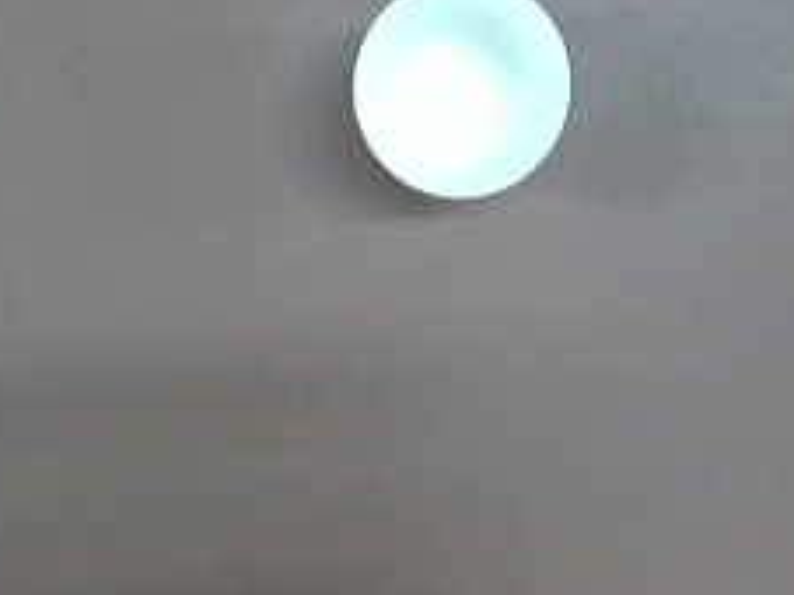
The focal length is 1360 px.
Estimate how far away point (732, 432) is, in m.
0.586
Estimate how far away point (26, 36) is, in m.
0.550
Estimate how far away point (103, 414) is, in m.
0.586
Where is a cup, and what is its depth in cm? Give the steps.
Location: (463, 64)
Edges: (355, 85), (568, 85)
Apparent size = 568 - 355 = 213 px
Actual size ~ 7.7 cm
Depth = focal length * actual size / apparent size = 1360 * 7.7 / 213 = 49.2 cm
